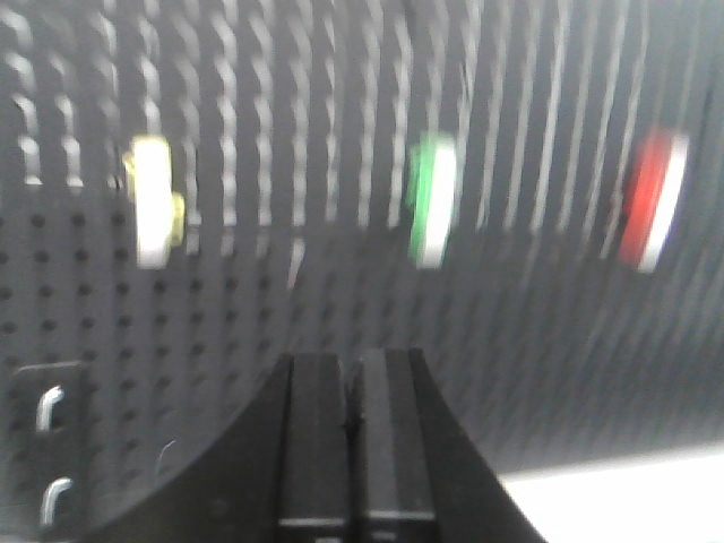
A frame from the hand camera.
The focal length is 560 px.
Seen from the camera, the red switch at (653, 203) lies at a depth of 13.1 inches.
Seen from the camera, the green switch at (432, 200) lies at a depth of 10.8 inches.
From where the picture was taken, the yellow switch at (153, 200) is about 9.5 inches away.
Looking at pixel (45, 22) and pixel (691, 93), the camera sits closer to pixel (45, 22).
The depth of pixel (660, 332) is 15.0 inches.
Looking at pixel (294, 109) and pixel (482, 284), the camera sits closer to pixel (294, 109).
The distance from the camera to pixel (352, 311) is 12.0 inches.
